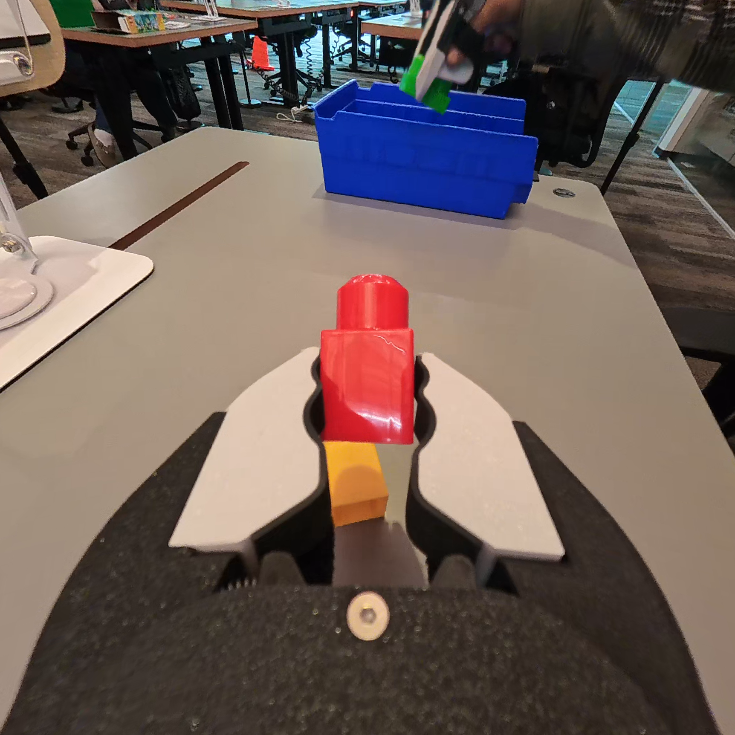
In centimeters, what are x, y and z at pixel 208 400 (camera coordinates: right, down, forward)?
(-11.9, 2.6, 25.5)

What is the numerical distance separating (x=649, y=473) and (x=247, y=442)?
0.893 ft

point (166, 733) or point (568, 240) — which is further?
point (568, 240)

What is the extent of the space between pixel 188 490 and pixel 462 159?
0.49 m

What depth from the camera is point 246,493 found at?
0.07 m

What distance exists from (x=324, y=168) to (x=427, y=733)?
564mm

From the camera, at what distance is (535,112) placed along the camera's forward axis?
5.807 feet

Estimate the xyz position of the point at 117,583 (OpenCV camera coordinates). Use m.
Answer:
(-0.041, 0.035, 0.055)

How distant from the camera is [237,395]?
0.851 feet

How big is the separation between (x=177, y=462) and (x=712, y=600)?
273mm

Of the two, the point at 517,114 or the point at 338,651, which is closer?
the point at 338,651

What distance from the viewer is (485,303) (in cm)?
35.5

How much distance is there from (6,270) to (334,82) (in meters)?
5.37

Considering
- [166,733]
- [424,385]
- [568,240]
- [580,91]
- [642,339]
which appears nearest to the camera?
[166,733]

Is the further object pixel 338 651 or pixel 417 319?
pixel 417 319

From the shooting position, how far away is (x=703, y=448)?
0.25 metres

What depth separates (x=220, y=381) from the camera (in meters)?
0.27

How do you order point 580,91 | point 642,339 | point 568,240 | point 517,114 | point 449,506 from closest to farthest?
1. point 449,506
2. point 642,339
3. point 568,240
4. point 517,114
5. point 580,91

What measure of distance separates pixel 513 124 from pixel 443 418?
657mm

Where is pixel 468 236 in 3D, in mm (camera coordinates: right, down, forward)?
(130, -169, 454)

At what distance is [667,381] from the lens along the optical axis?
29.1 centimetres

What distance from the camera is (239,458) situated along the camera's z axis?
7.8 cm

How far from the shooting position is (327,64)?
404.2 cm
